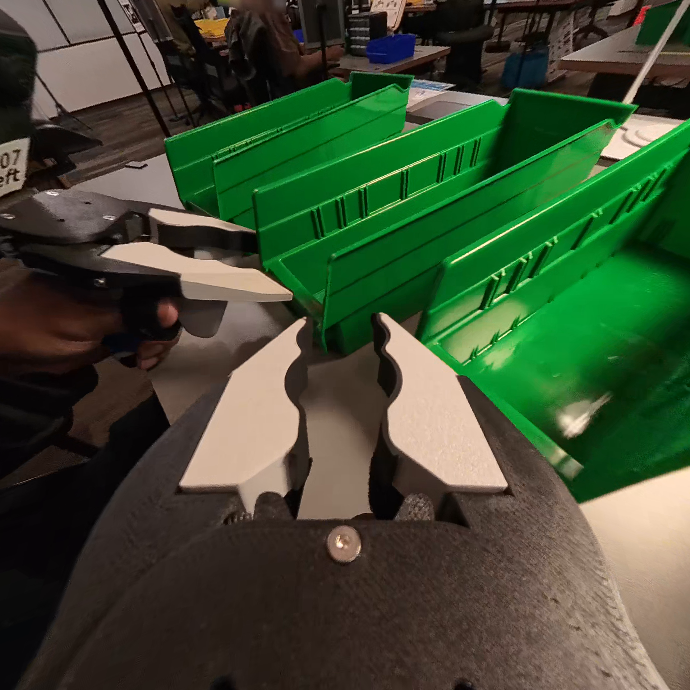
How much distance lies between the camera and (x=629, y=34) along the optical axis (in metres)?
1.360

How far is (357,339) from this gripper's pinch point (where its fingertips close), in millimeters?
67

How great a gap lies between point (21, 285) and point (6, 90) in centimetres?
9.8

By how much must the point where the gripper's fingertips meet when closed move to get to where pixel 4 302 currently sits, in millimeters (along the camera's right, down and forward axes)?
(-199, -10, 17)

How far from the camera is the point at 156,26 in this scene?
2713mm

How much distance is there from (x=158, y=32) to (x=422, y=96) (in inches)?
147.55

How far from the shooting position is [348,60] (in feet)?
7.183

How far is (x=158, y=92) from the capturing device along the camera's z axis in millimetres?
4836

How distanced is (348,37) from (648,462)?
10.541 feet

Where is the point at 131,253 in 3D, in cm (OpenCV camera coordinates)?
(-11.9, -5.1, 16.1)

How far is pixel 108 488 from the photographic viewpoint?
33.9cm

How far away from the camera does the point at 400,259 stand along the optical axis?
0.582 ft

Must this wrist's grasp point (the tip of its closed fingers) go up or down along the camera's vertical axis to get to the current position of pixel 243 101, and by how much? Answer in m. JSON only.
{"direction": "up", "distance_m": 2.466}

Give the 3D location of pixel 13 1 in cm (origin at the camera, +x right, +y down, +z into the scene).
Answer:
(-449.1, -466.2, 392.6)

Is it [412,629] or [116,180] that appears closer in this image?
[412,629]

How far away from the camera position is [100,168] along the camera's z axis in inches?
125.17

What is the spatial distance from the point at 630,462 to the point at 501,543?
94 millimetres

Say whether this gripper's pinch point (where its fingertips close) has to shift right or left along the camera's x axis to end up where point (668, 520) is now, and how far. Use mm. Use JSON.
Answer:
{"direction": "right", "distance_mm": 167}

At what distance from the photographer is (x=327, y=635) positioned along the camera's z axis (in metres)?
0.041

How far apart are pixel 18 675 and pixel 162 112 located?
608.5cm

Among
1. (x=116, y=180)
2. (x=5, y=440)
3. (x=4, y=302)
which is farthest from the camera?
(x=116, y=180)

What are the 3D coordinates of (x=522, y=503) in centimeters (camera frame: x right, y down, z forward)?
(3.8, 3.4, 6.1)

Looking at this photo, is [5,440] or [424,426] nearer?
[424,426]

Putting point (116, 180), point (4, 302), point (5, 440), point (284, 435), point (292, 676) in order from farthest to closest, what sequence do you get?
1. point (116, 180)
2. point (5, 440)
3. point (4, 302)
4. point (284, 435)
5. point (292, 676)

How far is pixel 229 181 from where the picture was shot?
26.6cm

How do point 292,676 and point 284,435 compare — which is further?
point 284,435

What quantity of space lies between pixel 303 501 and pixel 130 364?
185mm
